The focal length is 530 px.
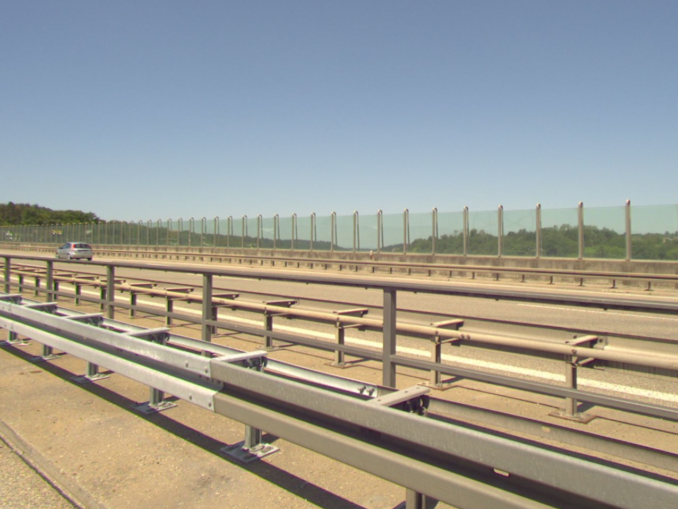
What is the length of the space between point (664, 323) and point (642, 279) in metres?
10.0

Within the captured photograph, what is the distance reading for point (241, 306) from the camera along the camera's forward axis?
7158 mm

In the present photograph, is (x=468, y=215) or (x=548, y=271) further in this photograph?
(x=468, y=215)

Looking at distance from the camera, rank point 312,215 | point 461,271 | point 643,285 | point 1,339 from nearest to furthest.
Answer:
1. point 1,339
2. point 643,285
3. point 461,271
4. point 312,215

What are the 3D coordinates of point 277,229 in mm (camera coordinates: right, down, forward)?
(-4325, -1787, 38271)

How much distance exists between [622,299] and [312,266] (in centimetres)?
2135

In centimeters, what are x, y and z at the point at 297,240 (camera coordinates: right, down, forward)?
(-284, -97, 3671)

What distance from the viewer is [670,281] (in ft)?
62.7

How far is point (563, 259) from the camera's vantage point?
76.3 ft

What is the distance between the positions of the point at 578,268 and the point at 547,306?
32.9 feet

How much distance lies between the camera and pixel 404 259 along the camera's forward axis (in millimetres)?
29729

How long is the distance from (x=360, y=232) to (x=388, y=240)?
105 inches

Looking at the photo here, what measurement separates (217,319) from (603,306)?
10310mm

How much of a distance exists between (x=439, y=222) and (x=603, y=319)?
17.1m

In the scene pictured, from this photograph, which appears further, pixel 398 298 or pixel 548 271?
pixel 548 271

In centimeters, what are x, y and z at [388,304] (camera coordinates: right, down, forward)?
(135, 129, 1415)

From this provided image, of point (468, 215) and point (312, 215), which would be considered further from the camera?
point (312, 215)

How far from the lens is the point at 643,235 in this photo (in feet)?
68.8

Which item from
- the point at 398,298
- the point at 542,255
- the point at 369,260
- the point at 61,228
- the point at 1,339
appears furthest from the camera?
the point at 61,228

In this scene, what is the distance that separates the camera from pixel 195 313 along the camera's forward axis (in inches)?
458

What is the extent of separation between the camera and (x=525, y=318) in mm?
11631

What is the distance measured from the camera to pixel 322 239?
1367 inches

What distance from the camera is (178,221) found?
158 ft
